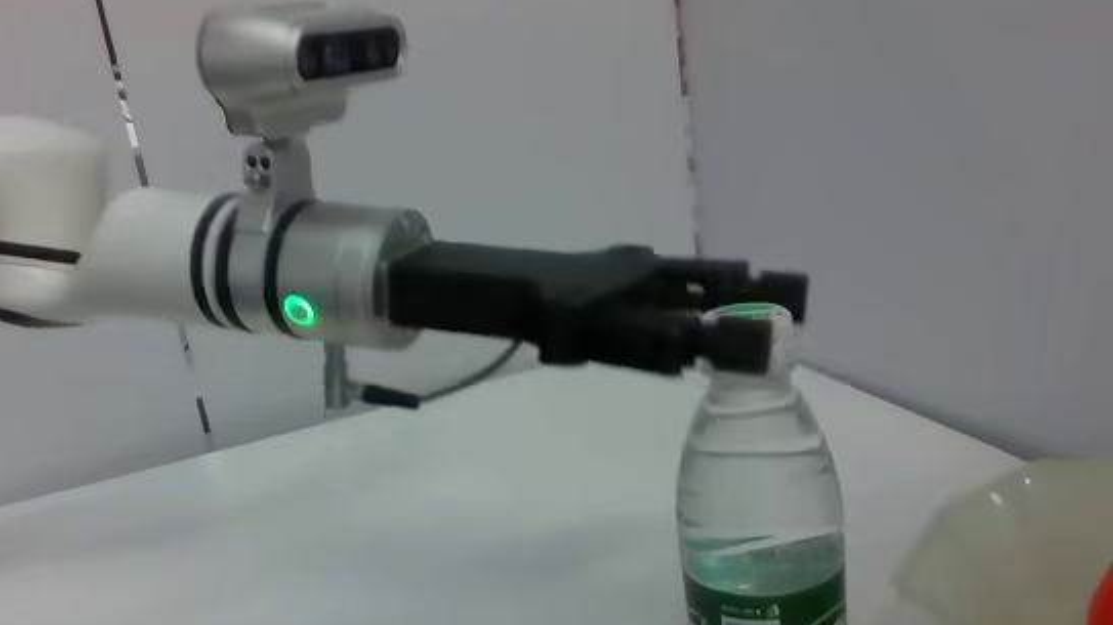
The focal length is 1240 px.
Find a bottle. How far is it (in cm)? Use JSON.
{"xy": [761, 562], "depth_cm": 44.3}
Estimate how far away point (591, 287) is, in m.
0.447
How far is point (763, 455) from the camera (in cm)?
43.8
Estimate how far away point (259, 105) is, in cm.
46.9
